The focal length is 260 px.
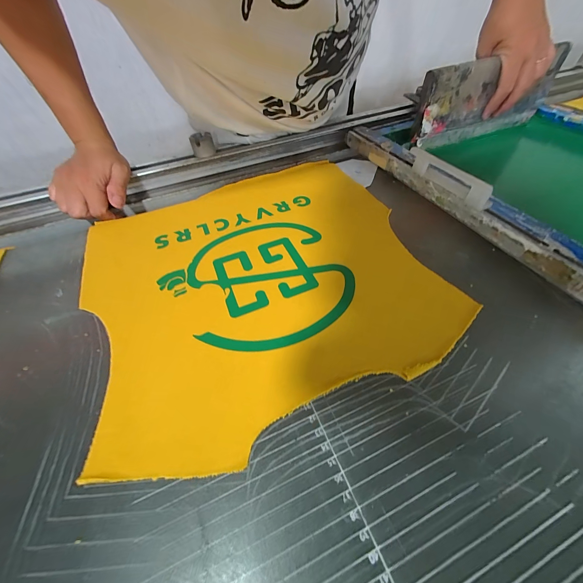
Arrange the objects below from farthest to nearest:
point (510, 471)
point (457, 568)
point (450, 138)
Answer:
point (450, 138), point (510, 471), point (457, 568)

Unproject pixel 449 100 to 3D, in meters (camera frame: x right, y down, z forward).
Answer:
(0.241, -0.292, 0.391)

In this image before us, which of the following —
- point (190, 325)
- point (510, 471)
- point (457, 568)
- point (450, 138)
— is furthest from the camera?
point (450, 138)

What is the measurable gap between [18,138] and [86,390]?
3.451 feet

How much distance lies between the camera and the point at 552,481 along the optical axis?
0.533 ft

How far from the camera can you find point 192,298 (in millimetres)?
276

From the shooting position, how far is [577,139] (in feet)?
1.532

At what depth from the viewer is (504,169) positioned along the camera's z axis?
55.8cm

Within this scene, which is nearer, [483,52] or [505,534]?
[505,534]

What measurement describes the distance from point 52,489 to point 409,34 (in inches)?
66.07

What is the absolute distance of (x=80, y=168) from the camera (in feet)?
1.200

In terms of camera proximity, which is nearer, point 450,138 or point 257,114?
point 257,114

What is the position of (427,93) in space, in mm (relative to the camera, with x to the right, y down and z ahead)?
(198, -288, 372)

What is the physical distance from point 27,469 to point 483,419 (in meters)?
0.329

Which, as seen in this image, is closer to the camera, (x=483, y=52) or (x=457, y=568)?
(x=457, y=568)

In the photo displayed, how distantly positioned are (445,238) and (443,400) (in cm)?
21.0

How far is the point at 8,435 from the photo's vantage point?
0.641 feet

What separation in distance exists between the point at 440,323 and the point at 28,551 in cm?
33.8

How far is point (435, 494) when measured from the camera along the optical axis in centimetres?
16.2

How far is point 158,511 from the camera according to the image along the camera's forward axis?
16.3 cm

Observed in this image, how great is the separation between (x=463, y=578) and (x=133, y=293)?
341mm

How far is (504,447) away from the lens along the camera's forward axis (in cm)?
17.6

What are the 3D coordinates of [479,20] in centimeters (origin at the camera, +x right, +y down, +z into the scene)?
(74.9, -107.9, 101.7)
